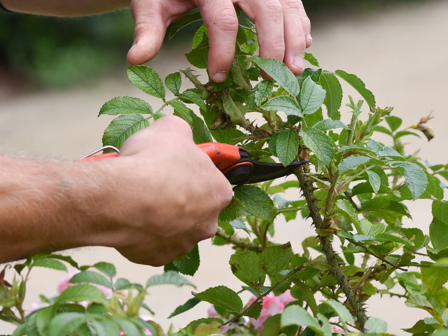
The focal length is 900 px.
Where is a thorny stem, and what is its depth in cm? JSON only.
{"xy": [329, 250], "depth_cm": 76.8}
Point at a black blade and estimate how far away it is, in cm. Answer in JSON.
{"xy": [271, 171], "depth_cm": 79.2}
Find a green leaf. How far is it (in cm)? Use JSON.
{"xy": [125, 106], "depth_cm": 76.7}
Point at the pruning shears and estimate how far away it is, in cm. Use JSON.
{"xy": [225, 163], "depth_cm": 75.5}
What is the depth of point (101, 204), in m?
0.669
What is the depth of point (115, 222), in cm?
67.8
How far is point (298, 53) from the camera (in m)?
0.849
